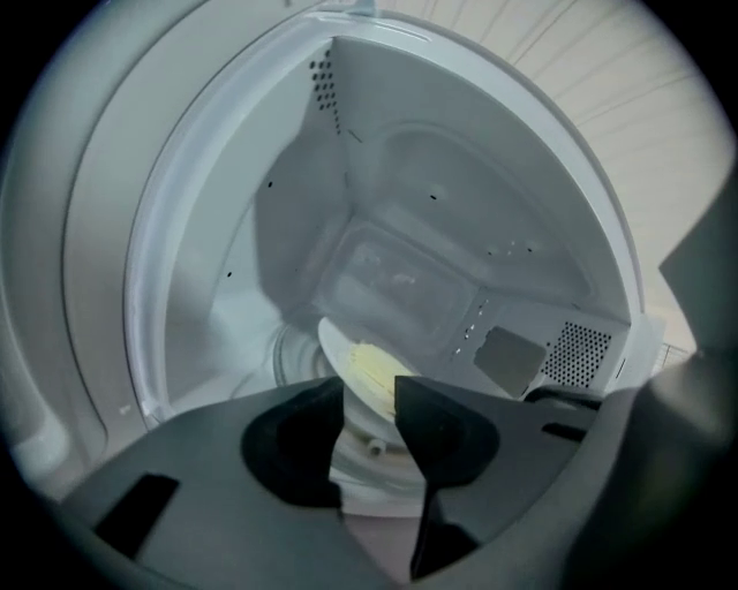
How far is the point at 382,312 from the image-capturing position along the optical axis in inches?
12.91

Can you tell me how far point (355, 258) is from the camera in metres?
0.310

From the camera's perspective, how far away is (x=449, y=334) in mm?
322

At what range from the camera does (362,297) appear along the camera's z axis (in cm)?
32.5

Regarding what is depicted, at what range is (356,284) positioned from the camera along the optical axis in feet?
1.050

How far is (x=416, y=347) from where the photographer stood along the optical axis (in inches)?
13.11

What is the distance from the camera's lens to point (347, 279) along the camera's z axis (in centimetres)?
32.0

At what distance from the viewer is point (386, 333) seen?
332 mm

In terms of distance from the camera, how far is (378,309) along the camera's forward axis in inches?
12.88
